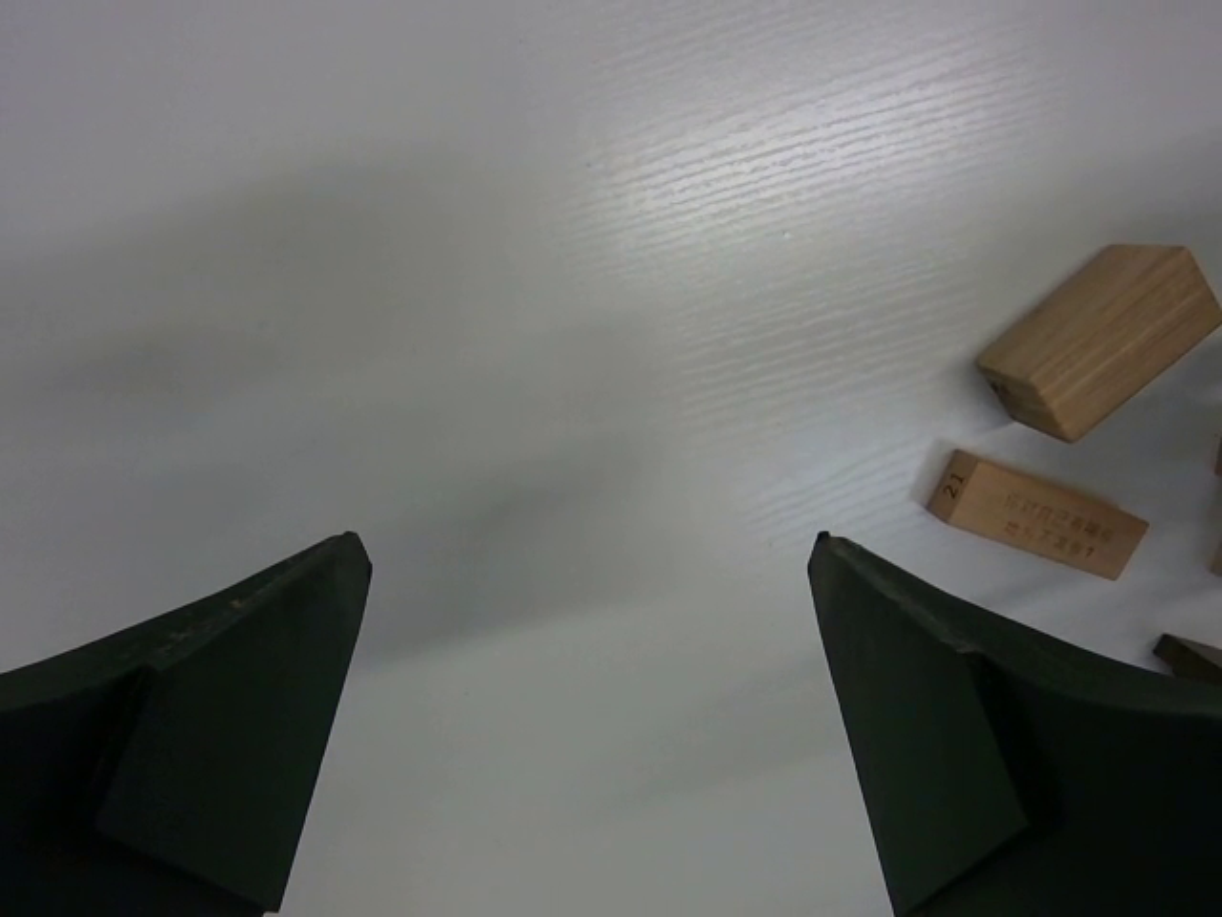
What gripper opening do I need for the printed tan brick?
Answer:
0.027 meters
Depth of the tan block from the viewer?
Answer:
0.223 meters
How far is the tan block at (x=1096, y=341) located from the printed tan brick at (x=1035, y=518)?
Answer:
0.066 meters
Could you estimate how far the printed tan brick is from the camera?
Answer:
0.258 meters
